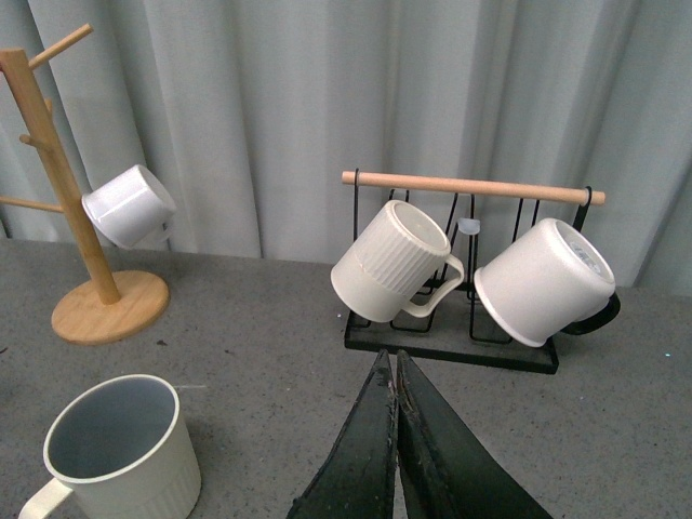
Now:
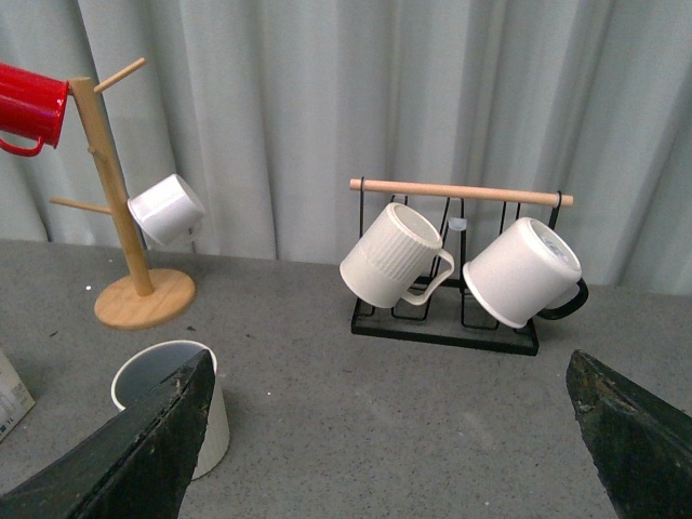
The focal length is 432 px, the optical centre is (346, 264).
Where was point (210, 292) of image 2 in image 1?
[185, 298]
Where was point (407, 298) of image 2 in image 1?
[408, 310]
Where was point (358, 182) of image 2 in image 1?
[352, 174]
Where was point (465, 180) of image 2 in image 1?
[472, 172]
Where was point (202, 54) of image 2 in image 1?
[166, 22]
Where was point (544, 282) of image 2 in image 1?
[571, 297]
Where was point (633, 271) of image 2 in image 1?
[656, 271]
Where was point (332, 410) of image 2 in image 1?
[322, 446]
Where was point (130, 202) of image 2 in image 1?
[84, 199]
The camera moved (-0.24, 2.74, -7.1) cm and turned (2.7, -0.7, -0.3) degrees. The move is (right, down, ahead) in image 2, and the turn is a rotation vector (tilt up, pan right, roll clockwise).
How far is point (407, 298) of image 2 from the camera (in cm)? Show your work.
In image 1: (408, 310)
Lens distortion: small
Without the rotation = (408, 310) rotated by (-2.7, 0.7, 0.3) degrees = (414, 331)
Parallax in y = 331 - 298 = 33 px
Pixels from centre = 331 - 264 = 67 px
Depth = (focal length · move down - pixels from centre · move ahead) / parallax = (432 · 2.74 - 67 · (-7.1)) / 33 = (1183.68 - (-475.7)) / 33 = 1659.38 / 33 = 50.3 cm
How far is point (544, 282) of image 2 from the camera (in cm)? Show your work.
In image 1: (571, 297)
Lens distortion: small
Without the rotation = (571, 297) rotated by (-2.7, 0.7, 0.3) degrees = (579, 319)
Parallax in y = 319 - 282 = 37 px
Pixels from centre = 319 - 264 = 55 px
Depth = (focal length · move down - pixels from centre · move ahead) / parallax = (432 · 2.74 - 55 · (-7.1)) / 37 = (1183.68 - (-390.5)) / 37 = 1574.18 / 37 = 42.5 cm
